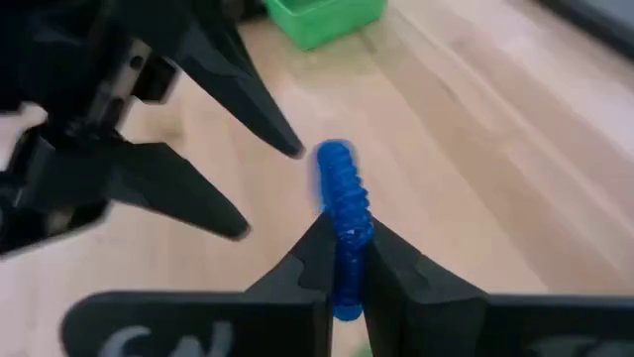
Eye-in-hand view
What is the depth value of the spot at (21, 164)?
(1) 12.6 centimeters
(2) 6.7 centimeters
(1)
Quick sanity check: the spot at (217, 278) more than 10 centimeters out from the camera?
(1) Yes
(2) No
(1)
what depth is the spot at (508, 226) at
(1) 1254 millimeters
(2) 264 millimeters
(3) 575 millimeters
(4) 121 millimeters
(2)
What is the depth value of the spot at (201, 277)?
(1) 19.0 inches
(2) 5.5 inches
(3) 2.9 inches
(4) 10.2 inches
(4)
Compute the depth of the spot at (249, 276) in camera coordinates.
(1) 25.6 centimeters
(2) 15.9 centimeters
(1)
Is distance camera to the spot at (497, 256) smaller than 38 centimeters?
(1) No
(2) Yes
(2)
